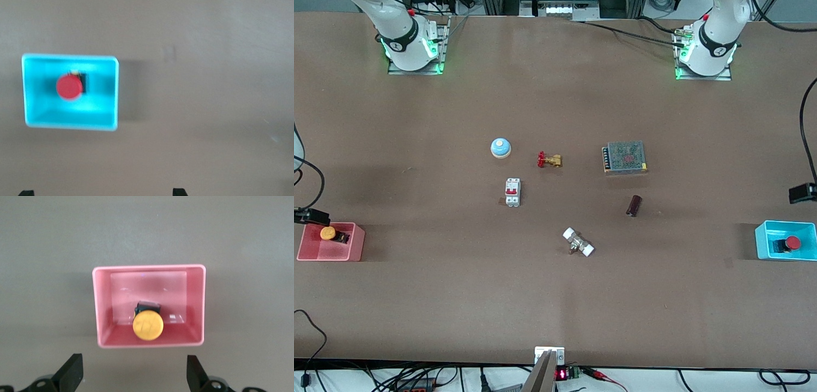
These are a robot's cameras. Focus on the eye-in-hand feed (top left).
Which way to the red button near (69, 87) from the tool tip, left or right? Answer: left
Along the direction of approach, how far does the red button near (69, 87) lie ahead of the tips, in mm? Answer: 180
